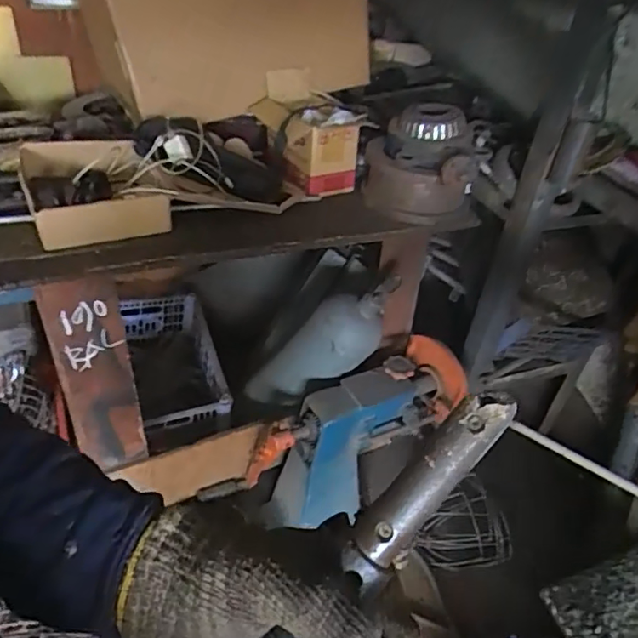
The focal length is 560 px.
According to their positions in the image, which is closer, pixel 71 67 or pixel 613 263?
pixel 613 263

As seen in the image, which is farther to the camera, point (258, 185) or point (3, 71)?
point (3, 71)

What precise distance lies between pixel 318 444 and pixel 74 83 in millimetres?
1240

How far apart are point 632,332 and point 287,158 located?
2.579 feet

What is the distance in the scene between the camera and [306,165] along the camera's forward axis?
114.7 centimetres

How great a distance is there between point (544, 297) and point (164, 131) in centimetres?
91.5

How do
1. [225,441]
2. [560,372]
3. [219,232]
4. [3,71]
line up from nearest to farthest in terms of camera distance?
[219,232], [225,441], [560,372], [3,71]

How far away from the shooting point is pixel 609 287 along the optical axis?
129.7 cm

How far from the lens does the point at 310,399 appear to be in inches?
48.15

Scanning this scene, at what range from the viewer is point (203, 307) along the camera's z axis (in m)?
1.79

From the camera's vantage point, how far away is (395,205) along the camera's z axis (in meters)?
1.11

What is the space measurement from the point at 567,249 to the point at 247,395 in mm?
842

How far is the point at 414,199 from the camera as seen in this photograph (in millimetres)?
1074

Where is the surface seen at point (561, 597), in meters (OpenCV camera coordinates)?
(0.172, 0.197, 0.399)

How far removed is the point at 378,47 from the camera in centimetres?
167.1

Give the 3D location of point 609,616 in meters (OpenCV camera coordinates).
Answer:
(0.203, 0.207, 0.393)

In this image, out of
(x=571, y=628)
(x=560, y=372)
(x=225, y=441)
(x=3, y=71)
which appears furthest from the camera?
(x=3, y=71)

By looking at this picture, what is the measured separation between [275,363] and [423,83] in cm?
89.3

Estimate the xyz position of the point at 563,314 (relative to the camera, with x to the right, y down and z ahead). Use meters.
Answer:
(0.570, -0.011, 1.314)

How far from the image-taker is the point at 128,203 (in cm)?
93.5

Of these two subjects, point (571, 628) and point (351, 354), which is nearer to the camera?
point (571, 628)

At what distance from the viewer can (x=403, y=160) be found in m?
1.06

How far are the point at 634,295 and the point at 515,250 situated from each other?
1.103 feet
